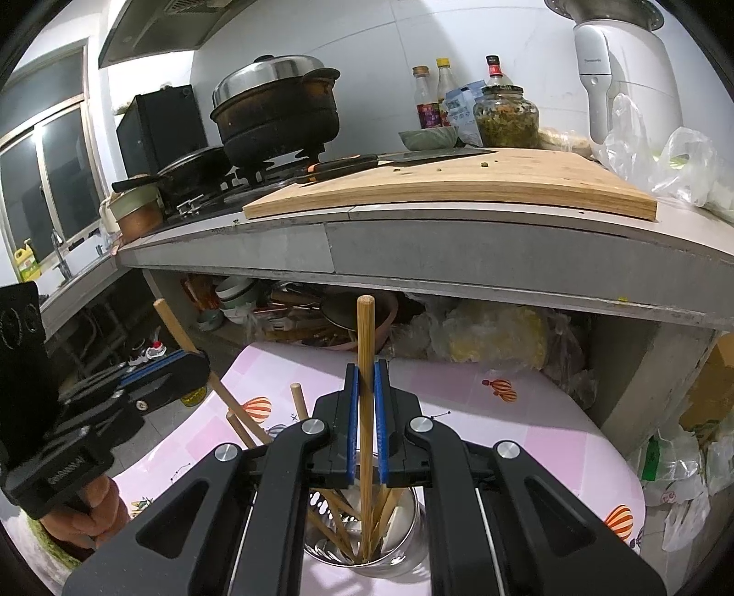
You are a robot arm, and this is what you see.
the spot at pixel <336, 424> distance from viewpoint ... 3.2 in.
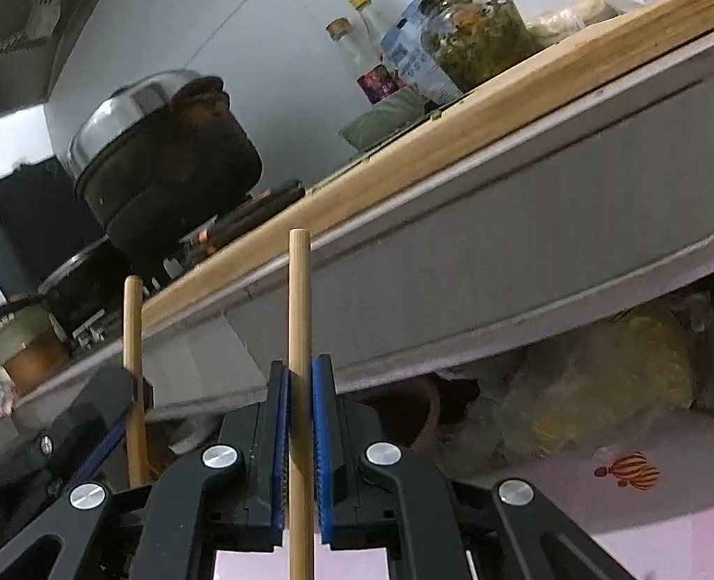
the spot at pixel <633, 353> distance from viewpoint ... 13.2 in.
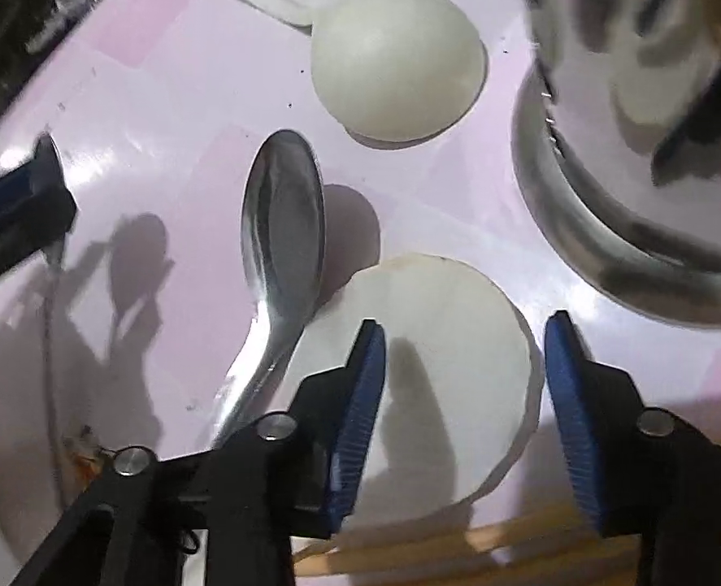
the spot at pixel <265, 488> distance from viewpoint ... 2.8 in.
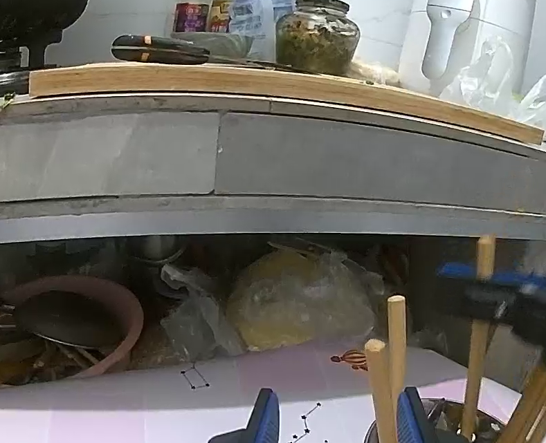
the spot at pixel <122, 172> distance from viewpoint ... 10.6 in.
